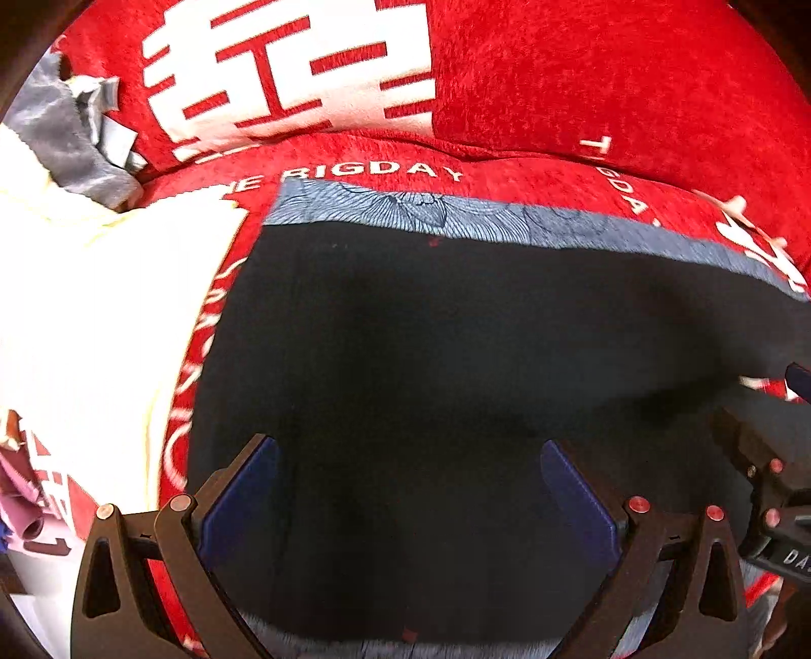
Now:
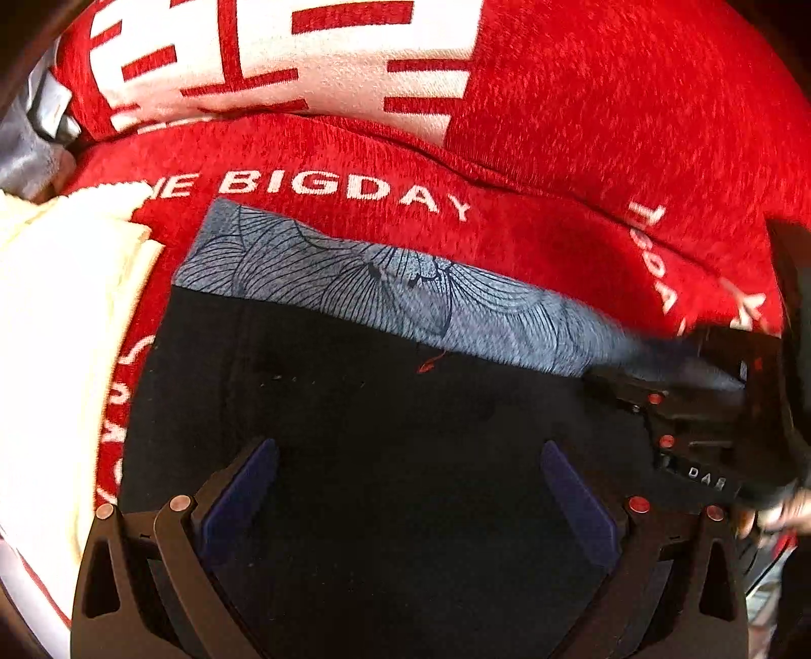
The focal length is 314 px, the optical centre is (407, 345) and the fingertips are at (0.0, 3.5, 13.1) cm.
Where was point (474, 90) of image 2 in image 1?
[441, 90]
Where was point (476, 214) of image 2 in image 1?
[467, 178]
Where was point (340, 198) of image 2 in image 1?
[367, 174]
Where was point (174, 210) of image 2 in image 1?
[250, 195]
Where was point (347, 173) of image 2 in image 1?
[369, 161]
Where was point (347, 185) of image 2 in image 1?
[370, 167]
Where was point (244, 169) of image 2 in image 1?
[296, 168]
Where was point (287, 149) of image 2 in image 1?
[323, 153]
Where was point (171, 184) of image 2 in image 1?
[242, 183]
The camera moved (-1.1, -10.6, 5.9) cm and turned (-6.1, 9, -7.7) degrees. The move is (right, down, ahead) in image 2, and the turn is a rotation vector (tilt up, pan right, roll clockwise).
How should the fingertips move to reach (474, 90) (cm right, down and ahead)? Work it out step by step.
Same point in image 1: (441, 90)
Lens distortion: too large to triangulate
Depth: about 16.4 cm
Right of the camera: about 4.7 cm
Down from the camera: about -18.0 cm
Offset = (right, down, depth) - fingertips = (4.7, -18.0, 16.4) - (0.0, 3.5, 13.1) = (4.7, -21.5, 3.3) cm
Between the fingers? no
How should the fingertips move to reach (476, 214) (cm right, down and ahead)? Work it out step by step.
Same point in image 1: (467, 178)
Lens distortion: too large to triangulate
Depth: about 24.8 cm
Right of the camera: about 5.9 cm
Down from the camera: about -11.2 cm
Offset = (right, down, depth) - fingertips = (5.9, -11.2, 24.8) - (0.0, 3.5, 13.1) = (5.9, -14.7, 11.7) cm
Between the fingers? no
